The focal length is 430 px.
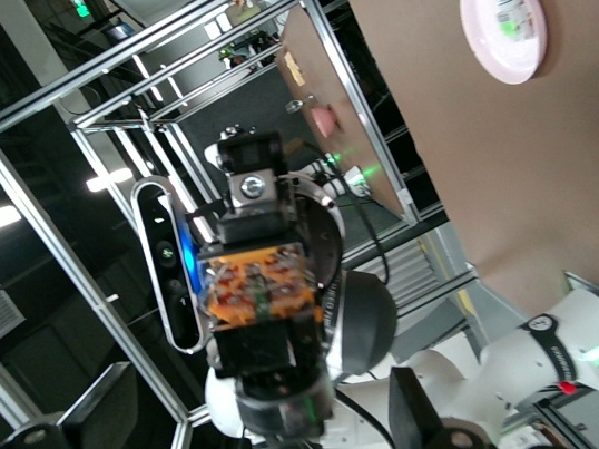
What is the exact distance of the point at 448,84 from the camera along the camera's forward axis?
944mm

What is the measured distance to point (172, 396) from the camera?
152.8 cm

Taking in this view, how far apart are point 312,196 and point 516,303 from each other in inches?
45.55

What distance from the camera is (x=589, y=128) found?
0.603 metres

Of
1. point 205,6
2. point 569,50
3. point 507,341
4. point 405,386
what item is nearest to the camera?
point 405,386

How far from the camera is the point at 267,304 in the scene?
0.414ft

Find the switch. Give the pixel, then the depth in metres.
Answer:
(255,282), 0.129 metres

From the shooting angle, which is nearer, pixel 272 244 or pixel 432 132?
pixel 272 244

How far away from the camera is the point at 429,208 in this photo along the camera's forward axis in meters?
2.143

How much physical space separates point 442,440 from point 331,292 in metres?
0.295

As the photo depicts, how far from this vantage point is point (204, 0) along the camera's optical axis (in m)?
1.266

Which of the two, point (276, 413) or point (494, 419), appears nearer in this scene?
point (276, 413)

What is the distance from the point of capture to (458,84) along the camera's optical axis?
90.0 centimetres

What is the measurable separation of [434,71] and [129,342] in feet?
4.092

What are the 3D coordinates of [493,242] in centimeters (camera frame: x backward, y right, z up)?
(-118.0, 53.1, -4.8)

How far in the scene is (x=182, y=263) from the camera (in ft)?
0.874

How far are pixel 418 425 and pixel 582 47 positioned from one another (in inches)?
23.69

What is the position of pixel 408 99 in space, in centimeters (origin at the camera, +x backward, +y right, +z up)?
(-123.6, 31.2, 35.9)
